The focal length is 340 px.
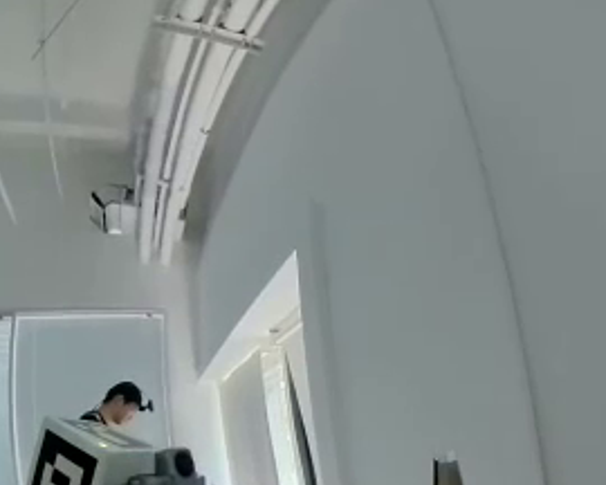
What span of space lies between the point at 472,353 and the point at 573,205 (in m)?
0.23

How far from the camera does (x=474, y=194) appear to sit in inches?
18.14

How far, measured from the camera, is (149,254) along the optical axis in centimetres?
300.6

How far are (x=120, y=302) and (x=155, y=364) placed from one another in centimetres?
62.1

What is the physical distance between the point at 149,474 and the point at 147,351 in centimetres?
287.9

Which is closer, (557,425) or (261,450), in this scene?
(557,425)

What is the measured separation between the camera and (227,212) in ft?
6.70

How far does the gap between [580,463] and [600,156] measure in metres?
0.36

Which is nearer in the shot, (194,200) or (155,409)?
(155,409)

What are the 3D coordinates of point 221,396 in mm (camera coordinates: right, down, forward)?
(-671, 1097, 2471)

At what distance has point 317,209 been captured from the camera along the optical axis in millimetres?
923

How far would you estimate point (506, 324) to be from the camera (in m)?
0.36

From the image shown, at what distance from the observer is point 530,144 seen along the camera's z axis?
1.295 ft

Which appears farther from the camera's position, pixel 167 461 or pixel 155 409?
pixel 155 409

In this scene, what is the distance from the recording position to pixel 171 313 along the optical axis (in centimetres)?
290.6

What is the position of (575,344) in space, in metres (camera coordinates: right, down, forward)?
(0.285, 0.091, 0.272)

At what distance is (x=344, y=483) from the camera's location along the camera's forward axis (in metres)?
0.59

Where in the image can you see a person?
(124, 400)
